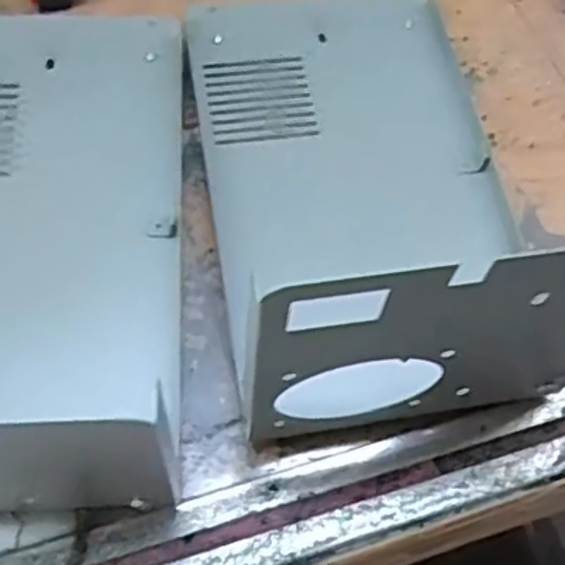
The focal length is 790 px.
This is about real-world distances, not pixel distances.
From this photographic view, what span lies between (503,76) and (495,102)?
2.1 cm

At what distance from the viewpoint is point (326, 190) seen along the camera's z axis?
43.0 centimetres

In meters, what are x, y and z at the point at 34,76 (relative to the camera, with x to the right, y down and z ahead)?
(-0.137, -0.114, 0.436)

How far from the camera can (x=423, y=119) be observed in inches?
17.69

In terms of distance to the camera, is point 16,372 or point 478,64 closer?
point 16,372

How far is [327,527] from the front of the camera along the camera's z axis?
36.0 cm

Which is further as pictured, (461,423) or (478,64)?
(478,64)

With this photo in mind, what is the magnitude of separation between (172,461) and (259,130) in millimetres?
187

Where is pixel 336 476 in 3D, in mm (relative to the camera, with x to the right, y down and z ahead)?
(25, 90, 373)

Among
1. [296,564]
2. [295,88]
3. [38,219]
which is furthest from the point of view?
[295,88]

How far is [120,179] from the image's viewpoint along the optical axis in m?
0.416

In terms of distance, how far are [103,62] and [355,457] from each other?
0.255 metres

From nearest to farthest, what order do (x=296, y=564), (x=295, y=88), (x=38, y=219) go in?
(x=296, y=564) < (x=38, y=219) < (x=295, y=88)

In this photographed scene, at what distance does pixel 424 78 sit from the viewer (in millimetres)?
461

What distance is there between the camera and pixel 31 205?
41.0 cm

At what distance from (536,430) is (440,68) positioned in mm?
216

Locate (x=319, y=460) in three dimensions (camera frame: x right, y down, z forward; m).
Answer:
(0.017, 0.083, 0.377)

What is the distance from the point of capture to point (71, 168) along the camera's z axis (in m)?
0.419

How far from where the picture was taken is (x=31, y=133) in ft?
1.399

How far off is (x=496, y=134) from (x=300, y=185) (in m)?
0.128

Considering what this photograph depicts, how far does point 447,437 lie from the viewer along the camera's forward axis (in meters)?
0.384

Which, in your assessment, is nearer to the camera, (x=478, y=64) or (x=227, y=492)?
(x=227, y=492)

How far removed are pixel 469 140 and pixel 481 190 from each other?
3.2cm
